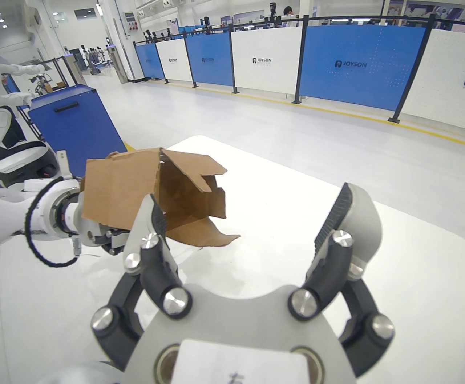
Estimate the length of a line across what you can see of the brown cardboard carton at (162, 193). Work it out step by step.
True span ≈ 16.8 cm
Opposite edges: (85, 181), (224, 204)
Span in pixels = √((224 - 85)² + (204 - 181)²) = 141 px
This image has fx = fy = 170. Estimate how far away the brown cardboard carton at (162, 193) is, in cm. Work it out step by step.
Distance = focal length · true span / span in pixels = 170 · 16.8 / 141 = 20.3 cm
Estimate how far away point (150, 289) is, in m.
0.067
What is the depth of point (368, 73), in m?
2.269
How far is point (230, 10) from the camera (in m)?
4.008
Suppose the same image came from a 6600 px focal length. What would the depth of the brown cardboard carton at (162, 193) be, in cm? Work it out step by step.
Distance = focal length · true span / span in pixels = 6600 · 16.8 / 141 = 786.4 cm
